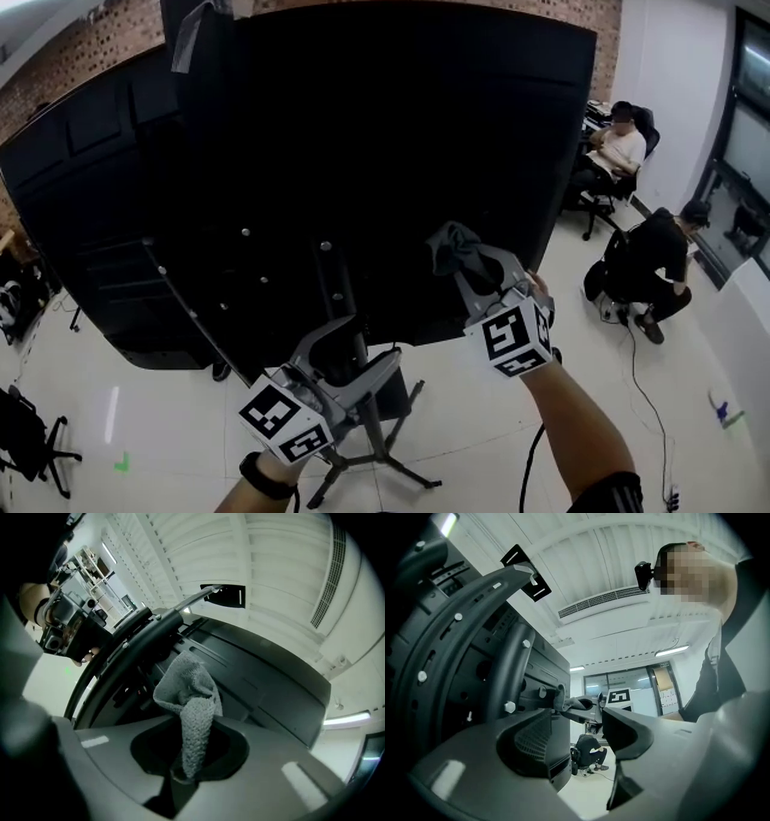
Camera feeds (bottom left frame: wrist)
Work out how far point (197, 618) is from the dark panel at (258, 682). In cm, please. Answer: 38.5 centimetres
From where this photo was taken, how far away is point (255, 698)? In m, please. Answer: 0.102 metres
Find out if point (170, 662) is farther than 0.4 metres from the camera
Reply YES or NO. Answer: NO
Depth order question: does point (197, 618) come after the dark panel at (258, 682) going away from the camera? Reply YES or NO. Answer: YES
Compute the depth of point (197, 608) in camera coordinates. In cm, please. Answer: 213.5 centimetres
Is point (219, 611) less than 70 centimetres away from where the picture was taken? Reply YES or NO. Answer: NO
